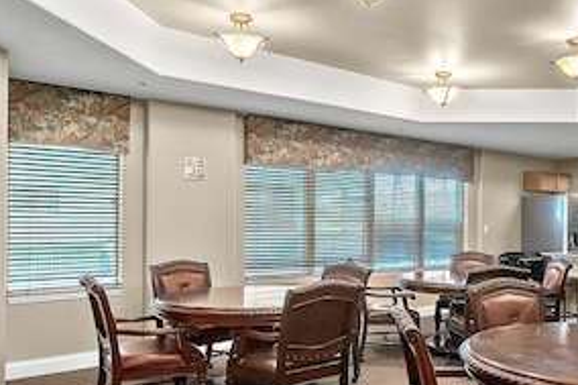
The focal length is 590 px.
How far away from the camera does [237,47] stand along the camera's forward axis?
4.42m

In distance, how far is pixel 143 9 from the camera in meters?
4.62

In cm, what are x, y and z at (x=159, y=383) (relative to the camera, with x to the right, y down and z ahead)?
(-99, 154, 490)

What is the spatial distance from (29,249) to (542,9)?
4537 millimetres

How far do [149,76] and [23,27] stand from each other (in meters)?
1.18

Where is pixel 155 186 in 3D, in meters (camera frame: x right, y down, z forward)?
(-1.17, -0.04, 5.79)

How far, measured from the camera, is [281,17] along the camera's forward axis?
4557 millimetres

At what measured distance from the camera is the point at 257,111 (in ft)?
20.4

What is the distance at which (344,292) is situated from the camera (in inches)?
140

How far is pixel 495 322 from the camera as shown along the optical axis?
125 inches

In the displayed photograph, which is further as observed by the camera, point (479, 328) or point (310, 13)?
point (310, 13)

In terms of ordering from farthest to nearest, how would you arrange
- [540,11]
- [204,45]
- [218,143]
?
[218,143], [204,45], [540,11]

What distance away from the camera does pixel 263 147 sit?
6454mm

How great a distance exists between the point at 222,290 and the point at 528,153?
6011 millimetres

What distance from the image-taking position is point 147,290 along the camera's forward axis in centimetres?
577

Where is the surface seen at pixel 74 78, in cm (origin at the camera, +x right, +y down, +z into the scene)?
(-165, -89, 521)

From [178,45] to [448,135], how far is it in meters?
3.71

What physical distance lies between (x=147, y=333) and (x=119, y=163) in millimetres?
2349

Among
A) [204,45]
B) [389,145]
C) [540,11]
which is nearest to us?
[540,11]

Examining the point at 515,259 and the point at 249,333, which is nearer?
the point at 249,333

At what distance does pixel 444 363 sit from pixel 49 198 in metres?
3.75

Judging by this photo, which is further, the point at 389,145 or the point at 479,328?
the point at 389,145

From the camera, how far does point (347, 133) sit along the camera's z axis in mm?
7098
